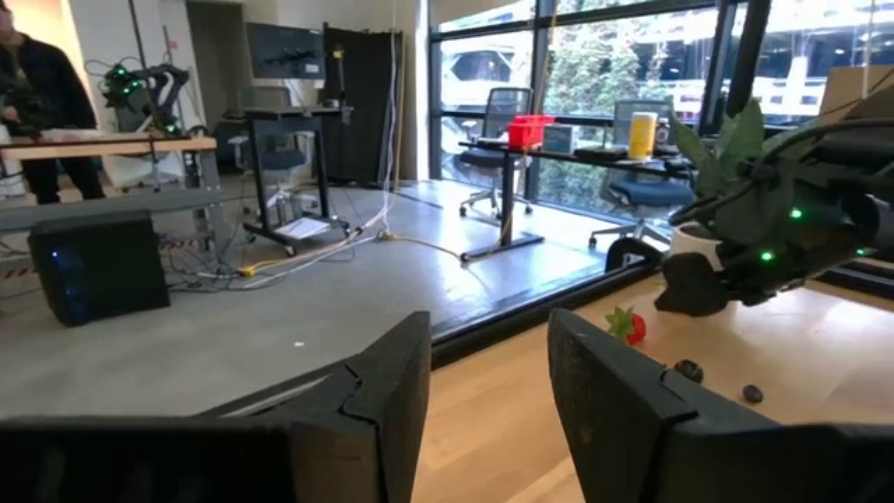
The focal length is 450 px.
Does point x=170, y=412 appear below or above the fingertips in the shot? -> below
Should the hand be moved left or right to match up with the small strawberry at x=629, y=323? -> right
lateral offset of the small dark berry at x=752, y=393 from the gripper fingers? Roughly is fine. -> 247 millimetres to the right
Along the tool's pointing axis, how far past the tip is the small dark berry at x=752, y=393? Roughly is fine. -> 225 millimetres
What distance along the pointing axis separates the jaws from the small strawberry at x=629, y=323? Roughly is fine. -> 317 millimetres
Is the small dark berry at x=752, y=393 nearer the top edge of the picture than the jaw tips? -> no
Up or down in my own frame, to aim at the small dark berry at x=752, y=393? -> down
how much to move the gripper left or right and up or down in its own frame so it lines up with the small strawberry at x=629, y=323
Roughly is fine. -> 172 millimetres to the right and 168 millimetres down
